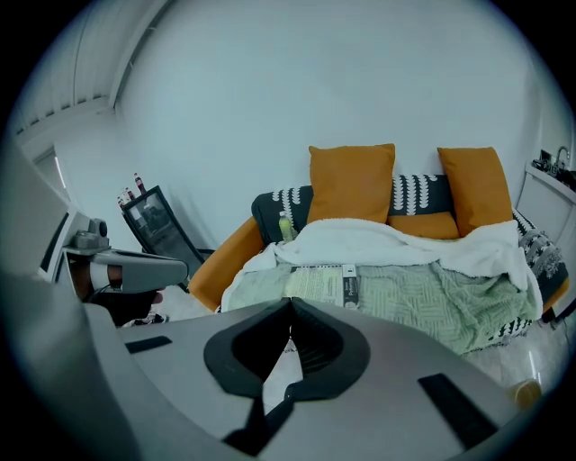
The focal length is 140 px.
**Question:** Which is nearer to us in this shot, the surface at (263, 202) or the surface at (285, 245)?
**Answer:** surface at (285, 245)

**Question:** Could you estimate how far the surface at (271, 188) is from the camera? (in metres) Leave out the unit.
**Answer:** 0.83

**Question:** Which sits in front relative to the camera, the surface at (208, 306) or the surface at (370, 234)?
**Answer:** surface at (370, 234)

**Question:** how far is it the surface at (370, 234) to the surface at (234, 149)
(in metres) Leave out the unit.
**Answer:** 0.90

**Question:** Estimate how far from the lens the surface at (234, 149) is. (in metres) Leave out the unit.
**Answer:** 0.76

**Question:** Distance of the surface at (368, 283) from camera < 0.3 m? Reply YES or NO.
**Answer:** NO

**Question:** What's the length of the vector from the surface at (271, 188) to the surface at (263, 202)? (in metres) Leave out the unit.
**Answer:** 0.10

